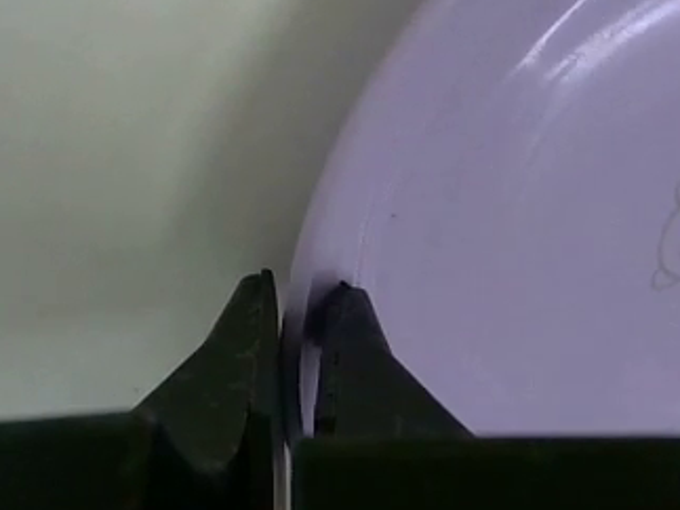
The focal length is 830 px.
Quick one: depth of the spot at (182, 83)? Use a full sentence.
Looking through the camera, the spot at (182, 83) is about 12.8cm away.
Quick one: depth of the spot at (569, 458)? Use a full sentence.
Looking through the camera, the spot at (569, 458) is about 3.4cm away.
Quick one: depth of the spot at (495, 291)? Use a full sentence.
Looking through the camera, the spot at (495, 291) is about 16.1cm away.
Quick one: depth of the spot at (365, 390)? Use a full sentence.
Looking through the camera, the spot at (365, 390) is about 9.4cm away.
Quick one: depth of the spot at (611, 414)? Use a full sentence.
Looking through the camera, the spot at (611, 414) is about 18.8cm away.
